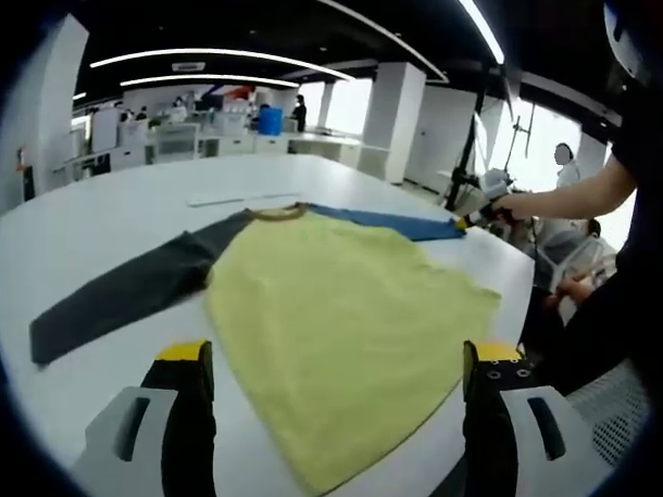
Question: Camera-to-garment at (339, 328) range?
Answer: The garment at (339, 328) sits about 0.2 metres away.

Question: Camera-to-pixel (324, 153) range?
Answer: Pixel (324, 153) sits about 3.1 metres away.

Question: Camera-to-pixel (385, 174) range?
Answer: Pixel (385, 174) sits about 4.1 metres away.

Question: Camera-to-pixel (273, 52) range?
Answer: Pixel (273, 52) sits about 3.7 metres away.

